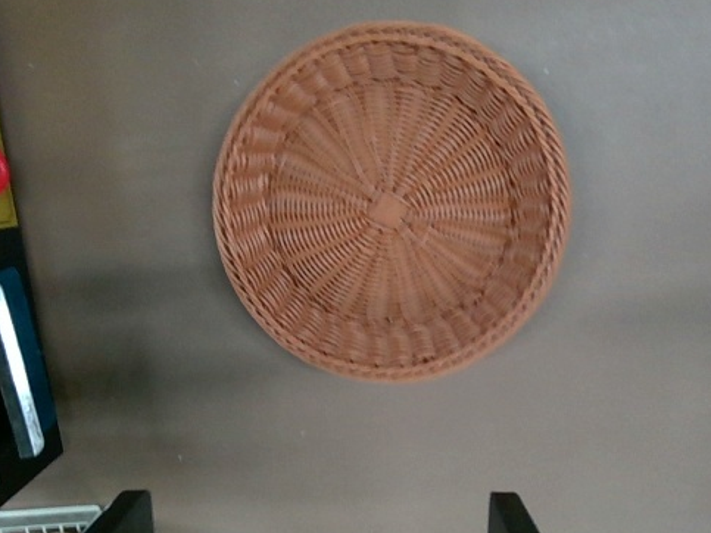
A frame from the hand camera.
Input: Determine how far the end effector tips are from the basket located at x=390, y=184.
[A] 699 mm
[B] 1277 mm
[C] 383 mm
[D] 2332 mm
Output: C
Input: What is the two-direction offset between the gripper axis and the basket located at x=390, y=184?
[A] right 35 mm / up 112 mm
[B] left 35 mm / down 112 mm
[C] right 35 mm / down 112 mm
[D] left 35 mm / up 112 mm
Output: A
